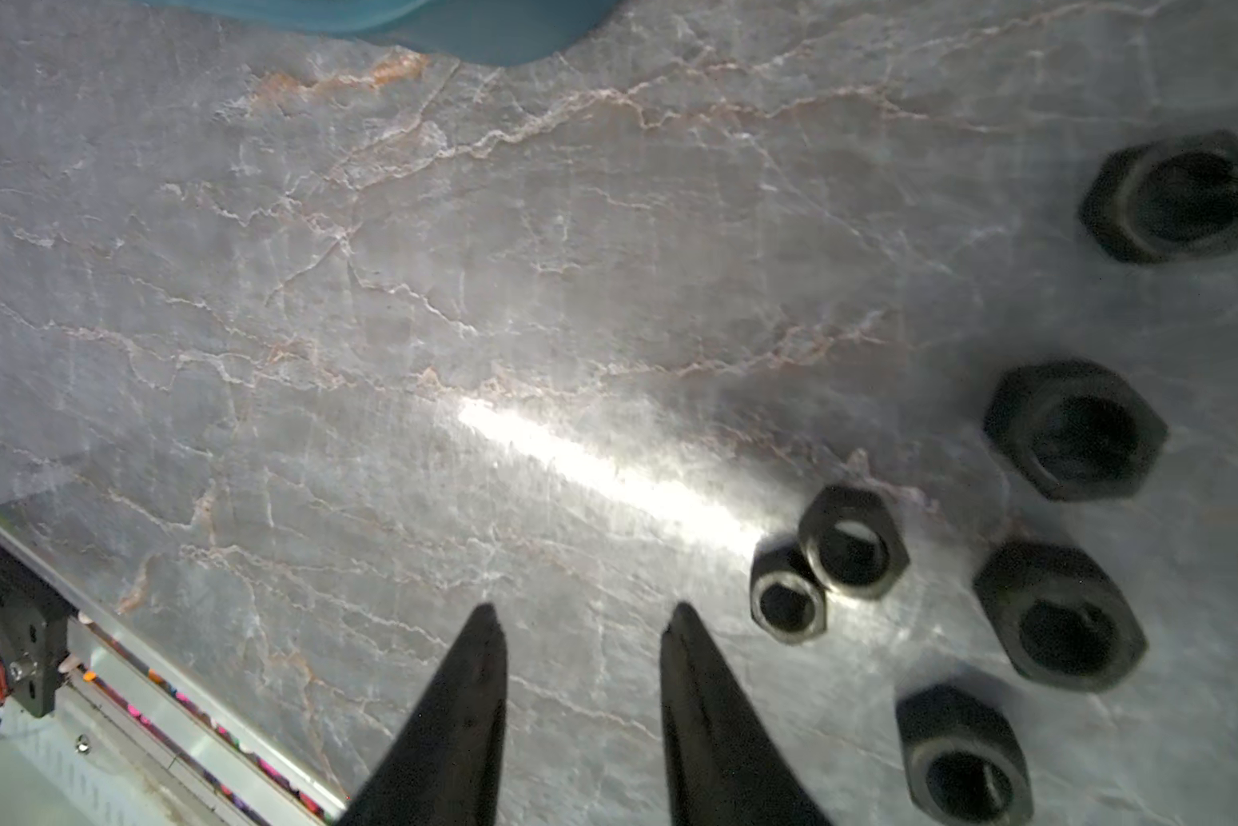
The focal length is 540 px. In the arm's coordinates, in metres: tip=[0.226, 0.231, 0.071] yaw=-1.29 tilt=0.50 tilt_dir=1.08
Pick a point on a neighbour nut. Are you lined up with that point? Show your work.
Neighbour nut: pixel (965, 764)
Where the gripper would land: (654, 507)
Gap right in the image ≈ 0.075 m
Gap up in the image ≈ -0.044 m
Image right, in the arm's axes = (cos(yaw), sin(yaw)) = (cos(-1.29), sin(-1.29)) = (0.277, -0.961)
Image up, in the arm's axes = (-sin(yaw), cos(yaw)) = (0.961, 0.277)
Move = gap right · image right + gap up · image up = 0.075 · (0.277, -0.961) + (-0.044) · (0.961, 0.277) = (-0.022, -0.084) m
Target = tip + move = (0.226, 0.231) + (-0.022, -0.084) = (0.204, 0.147) m
Length of the move = √((-0.022)² + (-0.084)²) = 0.087 m
Lined up (within 0.02 m)? 0.087 ≥ 0.02, so no
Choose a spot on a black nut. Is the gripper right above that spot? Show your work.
Black nut: pixel (1072, 424)
Where the gripper would land: (654, 507)
Gap right in the image ≈ 0.087 m
Gap up in the image ≈ 0.032 m
Image right, in the arm's axes = (cos(yaw), sin(yaw)) = (cos(-1.29), sin(-1.29)) = (0.277, -0.961)
Image up, in the arm's axes = (-sin(yaw), cos(yaw)) = (0.961, 0.277)
Move = gap right · image right + gap up · image up = 0.087 · (0.277, -0.961) + 0.032 · (0.961, 0.277) = (0.055, -0.075) m
Target = tip + move = (0.226, 0.231) + (0.055, -0.075) = (0.281, 0.156) m
Length of the move = √(0.055² + (-0.075)²) = 0.093 m
Lined up (within 0.02 m)? 0.093 ≥ 0.02, so no
